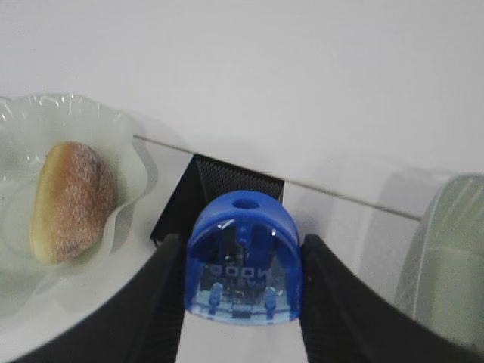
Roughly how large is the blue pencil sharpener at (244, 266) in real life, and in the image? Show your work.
Actual span ≈ 3.9 cm
Opposite edges: (241, 323), (249, 190)
Apparent span = √((249 − 241)² + (323 − 190)²) = 133 px
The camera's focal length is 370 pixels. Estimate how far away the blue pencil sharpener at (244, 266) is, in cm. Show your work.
Depth = focal length × actual span / apparent span = 370 × 3.9 / 133 = 10.8 cm
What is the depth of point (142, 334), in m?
0.068
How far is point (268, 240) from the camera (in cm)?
10.4
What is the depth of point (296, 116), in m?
0.434
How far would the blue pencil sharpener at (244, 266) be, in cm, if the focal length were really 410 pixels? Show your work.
Depth = focal length × actual span / apparent span = 410 × 3.9 / 133 = 12.0 cm
